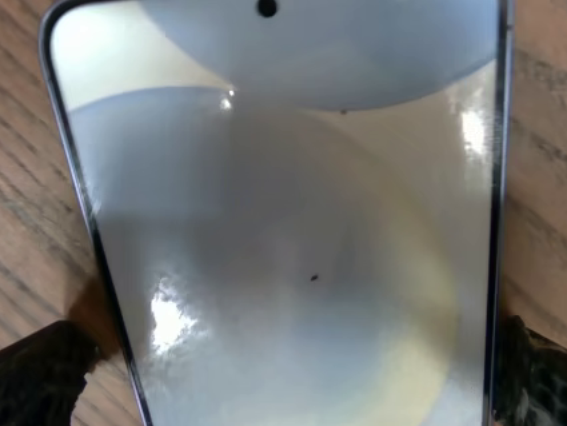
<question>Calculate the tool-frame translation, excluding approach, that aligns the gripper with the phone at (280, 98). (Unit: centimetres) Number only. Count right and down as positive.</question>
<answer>-0.2, -5.3</answer>
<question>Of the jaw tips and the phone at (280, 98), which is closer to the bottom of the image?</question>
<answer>the jaw tips</answer>
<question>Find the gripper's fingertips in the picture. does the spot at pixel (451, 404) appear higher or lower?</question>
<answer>lower</answer>
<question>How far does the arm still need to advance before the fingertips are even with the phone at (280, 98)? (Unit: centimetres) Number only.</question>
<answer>0.7</answer>
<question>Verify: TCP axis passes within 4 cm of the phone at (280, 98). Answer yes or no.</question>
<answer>no</answer>
